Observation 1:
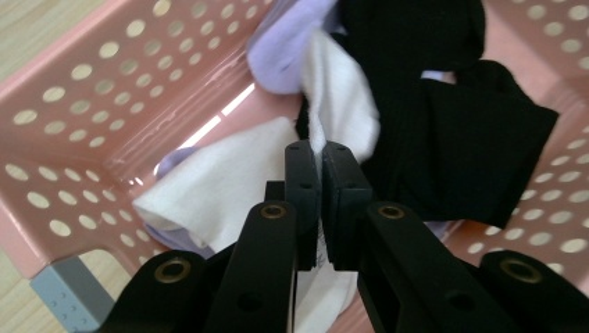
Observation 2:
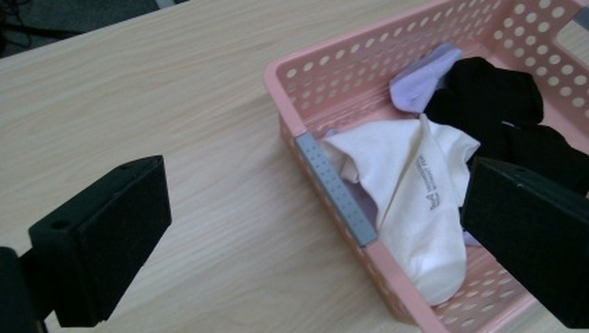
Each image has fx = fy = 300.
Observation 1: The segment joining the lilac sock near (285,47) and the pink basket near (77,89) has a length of 111mm.
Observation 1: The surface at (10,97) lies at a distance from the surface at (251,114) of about 117mm.
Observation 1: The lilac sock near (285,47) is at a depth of 183mm.
